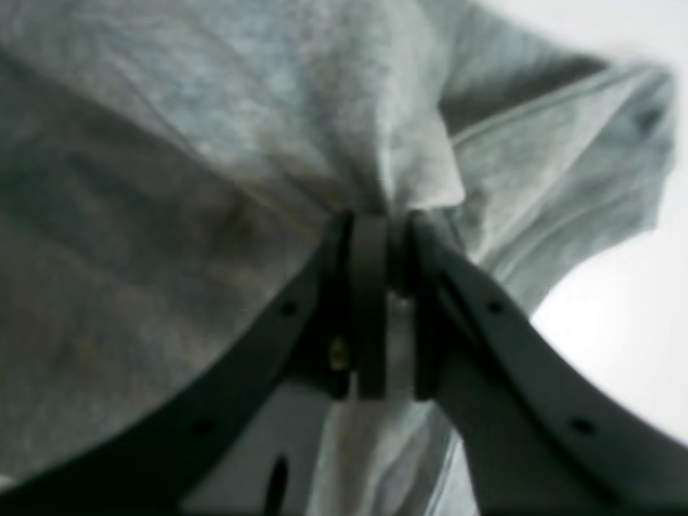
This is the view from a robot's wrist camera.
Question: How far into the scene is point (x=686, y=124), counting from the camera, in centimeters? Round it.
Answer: About 16 centimeters

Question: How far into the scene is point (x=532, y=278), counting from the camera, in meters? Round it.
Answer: About 0.15 meters

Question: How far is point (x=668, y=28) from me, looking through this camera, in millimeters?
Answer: About 159 millimeters

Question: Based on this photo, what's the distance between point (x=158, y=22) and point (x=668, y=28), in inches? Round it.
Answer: About 7 inches

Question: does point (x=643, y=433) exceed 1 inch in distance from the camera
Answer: Yes

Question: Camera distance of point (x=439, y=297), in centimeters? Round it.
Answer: About 9 centimeters

